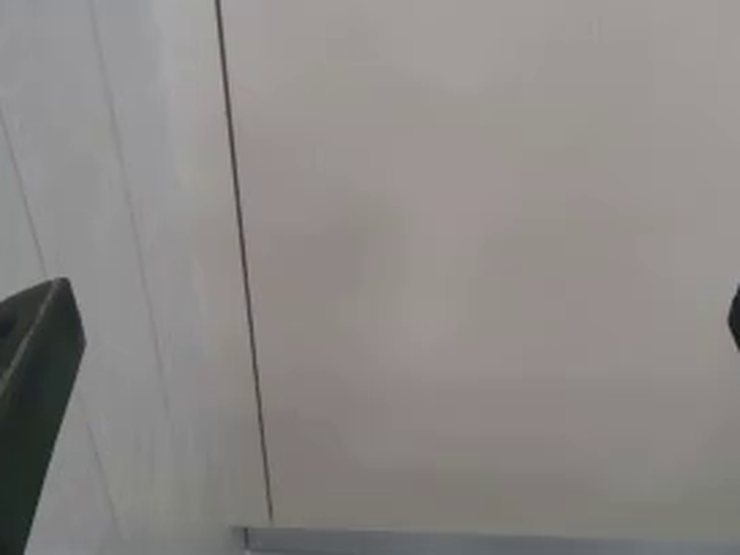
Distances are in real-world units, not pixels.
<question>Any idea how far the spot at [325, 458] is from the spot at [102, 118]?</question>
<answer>~38.8 cm.</answer>
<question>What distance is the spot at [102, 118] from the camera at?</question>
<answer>~37.3 cm.</answer>
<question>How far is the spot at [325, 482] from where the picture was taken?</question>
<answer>~70.8 cm.</answer>
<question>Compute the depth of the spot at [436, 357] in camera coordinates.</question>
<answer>~62.3 cm.</answer>
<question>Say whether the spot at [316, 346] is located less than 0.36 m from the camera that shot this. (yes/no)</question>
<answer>No.</answer>
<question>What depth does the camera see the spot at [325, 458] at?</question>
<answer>~69.1 cm.</answer>
